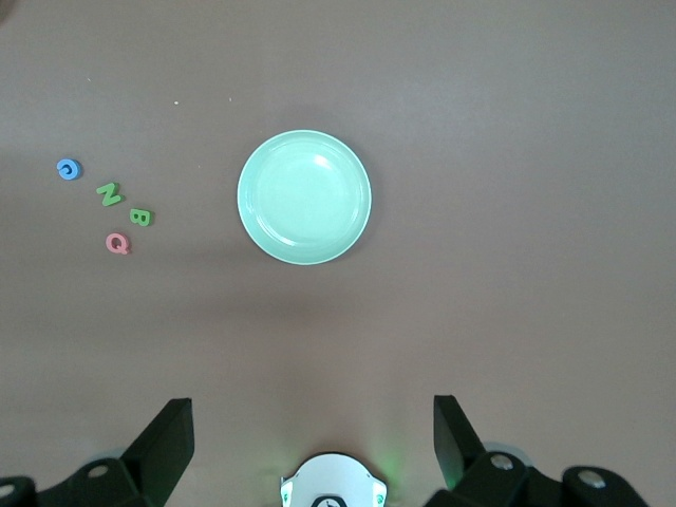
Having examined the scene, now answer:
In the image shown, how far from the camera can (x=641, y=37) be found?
22.25 inches

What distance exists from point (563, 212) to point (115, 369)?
30.59 inches

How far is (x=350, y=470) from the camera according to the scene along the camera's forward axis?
0.693 metres

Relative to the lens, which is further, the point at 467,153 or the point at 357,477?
the point at 357,477

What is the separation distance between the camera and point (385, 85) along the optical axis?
0.590 metres

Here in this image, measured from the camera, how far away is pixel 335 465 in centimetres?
69.3

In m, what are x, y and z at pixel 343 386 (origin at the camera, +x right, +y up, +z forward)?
(0.006, -0.221, 0.690)

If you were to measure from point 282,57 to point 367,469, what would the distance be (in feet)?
2.275

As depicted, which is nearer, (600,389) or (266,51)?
(266,51)

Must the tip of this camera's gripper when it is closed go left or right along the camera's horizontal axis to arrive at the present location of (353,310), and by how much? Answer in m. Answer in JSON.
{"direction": "right", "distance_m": 0.032}

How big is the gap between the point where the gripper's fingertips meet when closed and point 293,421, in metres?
0.595

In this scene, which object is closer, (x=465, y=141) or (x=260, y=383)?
(x=465, y=141)

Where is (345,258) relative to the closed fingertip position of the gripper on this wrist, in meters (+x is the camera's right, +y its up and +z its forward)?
(0.020, 0.055, 0.481)

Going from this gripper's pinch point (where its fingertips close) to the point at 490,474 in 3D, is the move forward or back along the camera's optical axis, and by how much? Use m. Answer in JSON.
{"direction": "back", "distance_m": 0.065}

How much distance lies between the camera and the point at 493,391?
2.241 feet

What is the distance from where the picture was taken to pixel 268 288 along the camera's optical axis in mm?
660

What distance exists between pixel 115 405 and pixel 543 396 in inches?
29.09

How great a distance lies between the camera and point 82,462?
0.741 meters

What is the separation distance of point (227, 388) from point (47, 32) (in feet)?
2.001

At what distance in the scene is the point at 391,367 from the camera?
0.681 metres

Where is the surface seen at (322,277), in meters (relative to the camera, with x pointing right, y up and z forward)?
(-0.028, -0.035, 0.652)

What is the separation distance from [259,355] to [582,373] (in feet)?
1.764

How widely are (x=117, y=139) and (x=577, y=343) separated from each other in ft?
2.605

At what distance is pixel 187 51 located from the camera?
59.0cm

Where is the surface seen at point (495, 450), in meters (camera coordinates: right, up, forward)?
(0.271, -0.340, 0.706)

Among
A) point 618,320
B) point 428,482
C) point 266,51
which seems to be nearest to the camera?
point 266,51

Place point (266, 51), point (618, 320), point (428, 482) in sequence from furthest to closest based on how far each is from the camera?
point (428, 482), point (618, 320), point (266, 51)
